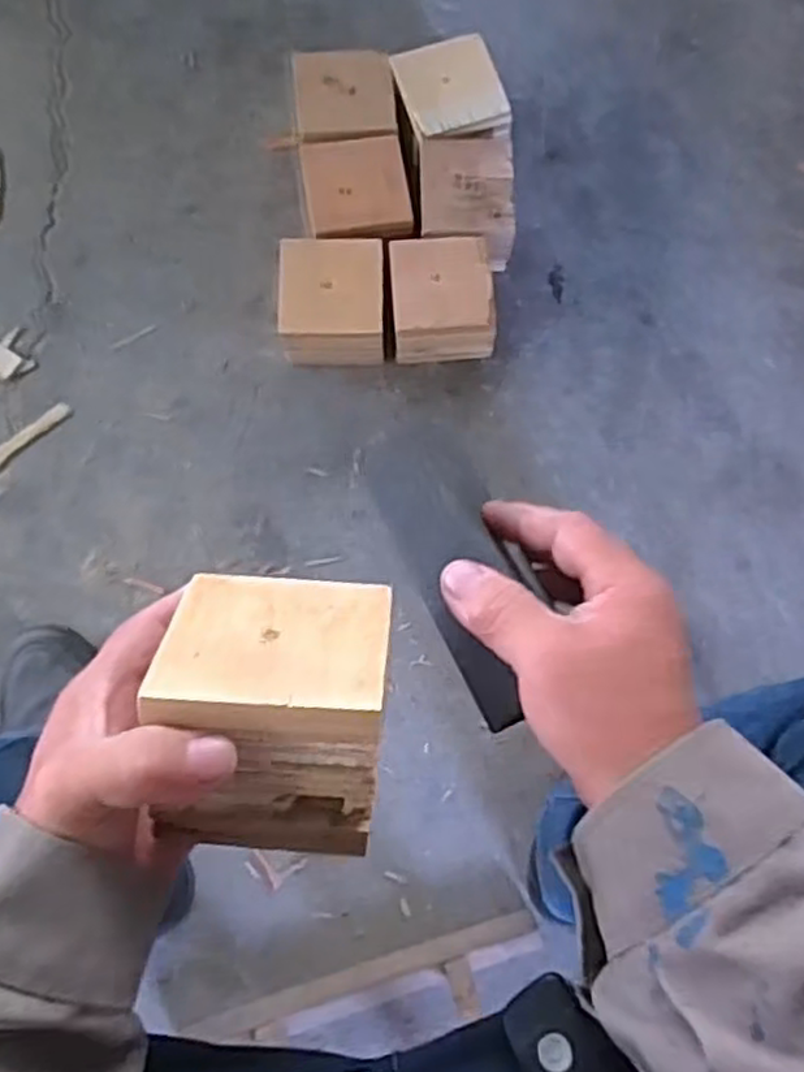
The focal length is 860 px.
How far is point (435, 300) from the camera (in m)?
0.754
